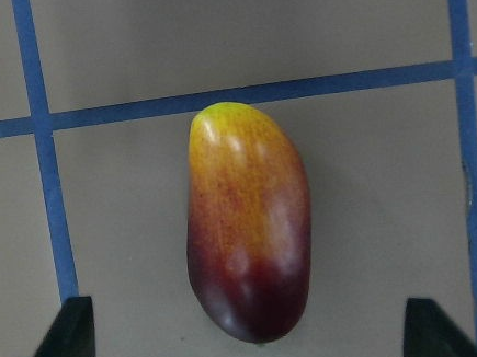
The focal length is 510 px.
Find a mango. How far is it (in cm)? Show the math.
Pixel: (248, 250)
Opposite edges: (248, 105), (248, 341)
Size in pixels = 341 - 105 = 236 px
Real size: about 10.8 cm
Depth = focal length * real size / size in pixels = 510 * 10.8 / 236 = 23.3 cm
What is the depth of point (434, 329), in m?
0.127
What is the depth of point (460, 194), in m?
0.277
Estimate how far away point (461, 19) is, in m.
0.268
